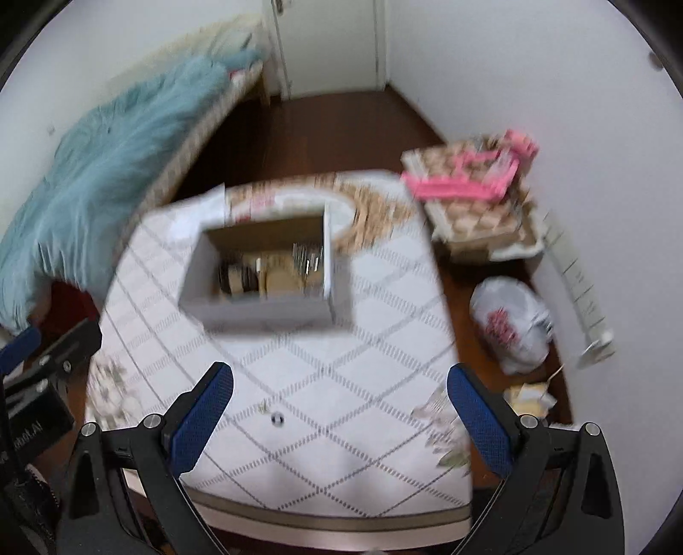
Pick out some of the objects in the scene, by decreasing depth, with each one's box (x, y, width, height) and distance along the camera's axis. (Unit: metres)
white plastic bag: [470, 277, 82, 98]; 0.551 m
gray cardboard box: [178, 210, 155, 121]; 0.312 m

